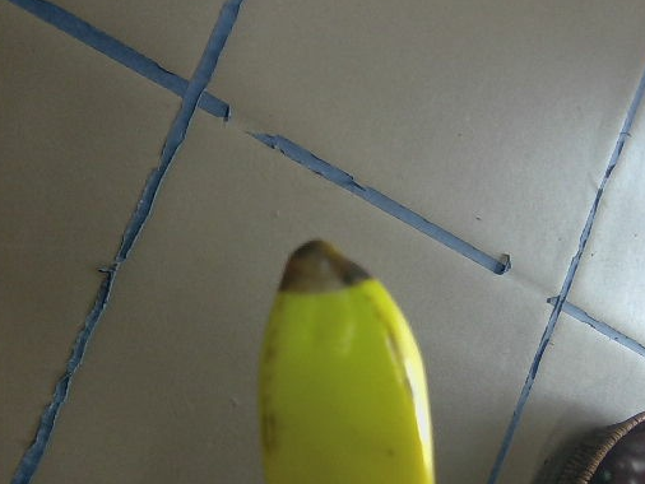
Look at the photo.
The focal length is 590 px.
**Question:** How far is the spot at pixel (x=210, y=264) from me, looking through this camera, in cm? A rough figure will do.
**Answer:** About 36 centimeters

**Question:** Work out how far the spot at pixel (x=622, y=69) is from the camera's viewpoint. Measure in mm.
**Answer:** About 554 millimeters

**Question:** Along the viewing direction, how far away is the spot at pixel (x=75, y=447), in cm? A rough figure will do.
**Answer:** About 33 centimeters

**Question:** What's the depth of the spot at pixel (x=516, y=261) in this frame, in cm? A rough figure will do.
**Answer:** About 51 centimeters

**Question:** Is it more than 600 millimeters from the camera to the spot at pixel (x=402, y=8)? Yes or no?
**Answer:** No

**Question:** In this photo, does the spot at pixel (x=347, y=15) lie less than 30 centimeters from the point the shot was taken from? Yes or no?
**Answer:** No

